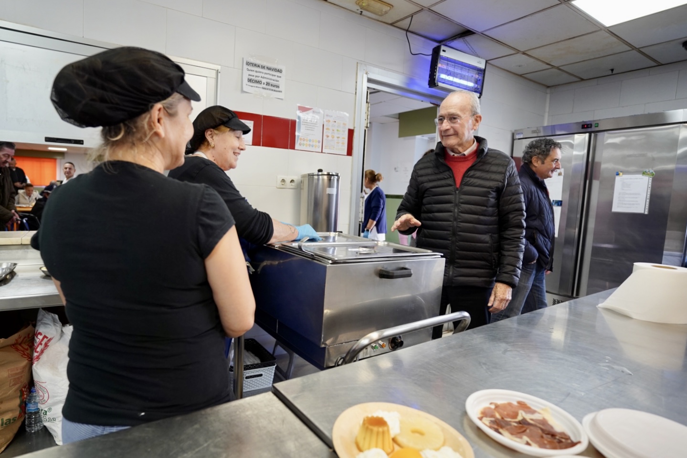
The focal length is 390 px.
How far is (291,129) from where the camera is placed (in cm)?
274

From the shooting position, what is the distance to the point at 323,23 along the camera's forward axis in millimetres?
2785

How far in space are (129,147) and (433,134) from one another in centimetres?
613

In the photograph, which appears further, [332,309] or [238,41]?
[238,41]

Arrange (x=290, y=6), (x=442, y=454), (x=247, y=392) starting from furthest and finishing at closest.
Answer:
(x=290, y=6) → (x=247, y=392) → (x=442, y=454)

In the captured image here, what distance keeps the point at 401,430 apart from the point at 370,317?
0.80 m

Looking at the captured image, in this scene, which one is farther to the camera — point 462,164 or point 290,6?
point 290,6

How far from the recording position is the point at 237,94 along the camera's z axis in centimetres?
249

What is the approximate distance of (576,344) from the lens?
1.08 meters

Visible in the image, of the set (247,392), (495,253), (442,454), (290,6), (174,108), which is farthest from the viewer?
(290,6)

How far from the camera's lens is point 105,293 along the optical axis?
72 centimetres

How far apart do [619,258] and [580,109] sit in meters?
1.87

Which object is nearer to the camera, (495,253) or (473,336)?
(473,336)

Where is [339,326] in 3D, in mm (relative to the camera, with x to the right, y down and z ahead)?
(-15, 335, 1318)

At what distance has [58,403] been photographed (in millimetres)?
1752

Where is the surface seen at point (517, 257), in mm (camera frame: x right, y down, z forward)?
(801, 129, 1771)

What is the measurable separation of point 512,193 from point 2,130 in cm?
250

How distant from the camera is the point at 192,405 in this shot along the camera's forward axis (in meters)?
0.80

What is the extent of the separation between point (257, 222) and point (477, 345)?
3.03ft

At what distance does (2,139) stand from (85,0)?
2.74 feet

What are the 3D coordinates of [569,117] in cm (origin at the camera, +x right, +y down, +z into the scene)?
(260, -128, 444)

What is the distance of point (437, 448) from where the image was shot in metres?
0.56

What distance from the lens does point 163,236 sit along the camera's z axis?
2.29ft
